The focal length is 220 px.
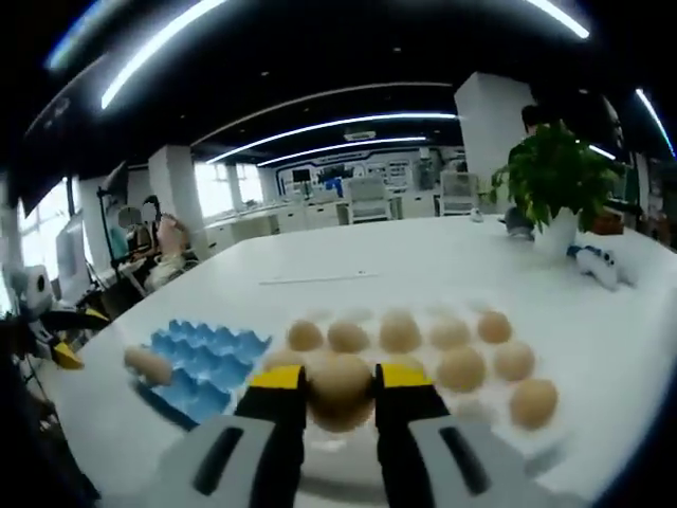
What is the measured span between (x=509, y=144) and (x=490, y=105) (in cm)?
60.6

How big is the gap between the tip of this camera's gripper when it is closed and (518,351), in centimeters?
13.9

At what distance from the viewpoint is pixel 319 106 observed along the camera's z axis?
3.586m

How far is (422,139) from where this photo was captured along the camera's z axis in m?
5.253

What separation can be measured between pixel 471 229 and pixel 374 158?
5.706 metres

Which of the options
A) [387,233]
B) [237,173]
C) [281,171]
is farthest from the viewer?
[281,171]

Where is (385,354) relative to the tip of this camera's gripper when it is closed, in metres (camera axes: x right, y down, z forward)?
(0.030, 0.032, 0.068)

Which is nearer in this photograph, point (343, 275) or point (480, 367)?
point (480, 367)

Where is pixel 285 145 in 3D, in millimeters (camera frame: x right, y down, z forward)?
(-1568, -3233, 5439)

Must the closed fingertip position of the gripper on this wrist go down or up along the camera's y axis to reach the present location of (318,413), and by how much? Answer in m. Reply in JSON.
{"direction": "down", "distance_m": 0.018}

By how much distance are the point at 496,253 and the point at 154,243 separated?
9.042 ft

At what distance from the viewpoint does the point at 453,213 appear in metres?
2.366

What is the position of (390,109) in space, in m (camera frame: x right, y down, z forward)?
(1.081, -3.336, 3.952)

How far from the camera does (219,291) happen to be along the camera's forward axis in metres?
0.498

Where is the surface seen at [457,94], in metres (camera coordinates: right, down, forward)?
(1.993, -2.871, 2.611)

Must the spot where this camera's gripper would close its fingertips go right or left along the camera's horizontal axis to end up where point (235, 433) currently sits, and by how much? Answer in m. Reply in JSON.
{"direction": "left", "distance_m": 0.044}

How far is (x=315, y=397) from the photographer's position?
9.2cm

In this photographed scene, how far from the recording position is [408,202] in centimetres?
247.1

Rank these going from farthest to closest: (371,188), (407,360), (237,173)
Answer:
(237,173) → (371,188) → (407,360)

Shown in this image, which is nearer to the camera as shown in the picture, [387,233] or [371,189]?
[387,233]

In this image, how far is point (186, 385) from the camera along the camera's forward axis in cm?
17.8

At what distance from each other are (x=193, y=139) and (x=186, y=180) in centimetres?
92.3

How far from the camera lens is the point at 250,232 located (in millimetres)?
3304

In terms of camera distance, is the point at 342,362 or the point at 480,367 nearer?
the point at 342,362

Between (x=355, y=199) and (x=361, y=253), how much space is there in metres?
2.025

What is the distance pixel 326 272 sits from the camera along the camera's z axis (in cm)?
51.6

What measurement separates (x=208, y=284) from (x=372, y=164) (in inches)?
237.82
